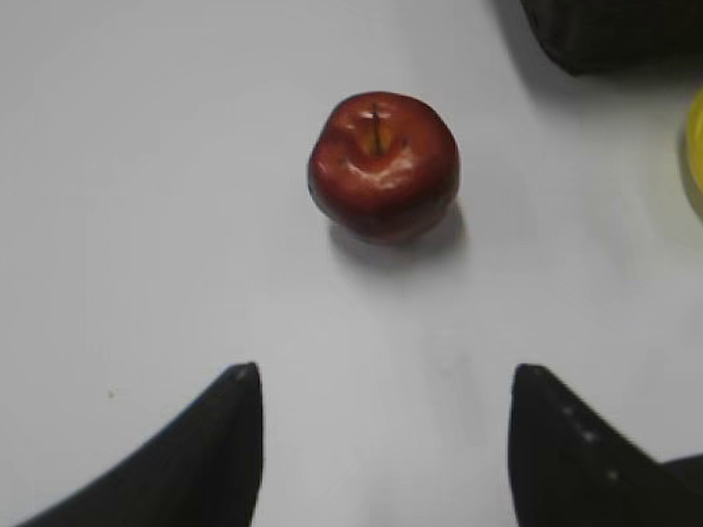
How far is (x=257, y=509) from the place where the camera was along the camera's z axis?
29.1 centimetres

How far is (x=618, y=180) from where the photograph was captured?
331 mm

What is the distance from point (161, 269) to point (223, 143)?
78 millimetres

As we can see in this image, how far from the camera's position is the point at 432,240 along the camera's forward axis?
32.8 cm

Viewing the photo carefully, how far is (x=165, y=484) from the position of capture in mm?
80

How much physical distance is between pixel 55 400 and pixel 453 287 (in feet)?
0.647

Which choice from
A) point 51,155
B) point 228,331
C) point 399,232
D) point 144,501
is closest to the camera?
point 144,501

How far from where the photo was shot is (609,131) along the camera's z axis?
0.342 m

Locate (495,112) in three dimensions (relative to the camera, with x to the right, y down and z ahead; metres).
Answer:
(0.079, -0.084, 0.352)

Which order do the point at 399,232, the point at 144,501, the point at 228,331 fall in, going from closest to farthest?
the point at 144,501 → the point at 399,232 → the point at 228,331

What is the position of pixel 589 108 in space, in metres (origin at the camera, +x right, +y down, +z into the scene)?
(0.130, -0.085, 0.348)

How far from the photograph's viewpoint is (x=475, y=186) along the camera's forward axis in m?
0.337

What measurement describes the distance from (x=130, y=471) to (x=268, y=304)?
240 millimetres

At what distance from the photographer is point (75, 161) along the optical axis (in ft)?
1.192

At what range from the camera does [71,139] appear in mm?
370

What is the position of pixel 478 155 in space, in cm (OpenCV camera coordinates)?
(6.8, -5.8, 34.3)

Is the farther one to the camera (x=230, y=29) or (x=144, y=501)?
(x=230, y=29)

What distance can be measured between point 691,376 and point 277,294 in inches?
7.80

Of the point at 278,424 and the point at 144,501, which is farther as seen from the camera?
the point at 278,424

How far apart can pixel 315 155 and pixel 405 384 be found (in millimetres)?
114

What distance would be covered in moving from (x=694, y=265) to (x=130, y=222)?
0.287 m

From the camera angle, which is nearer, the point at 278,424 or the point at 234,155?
the point at 278,424

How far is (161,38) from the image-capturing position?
394mm
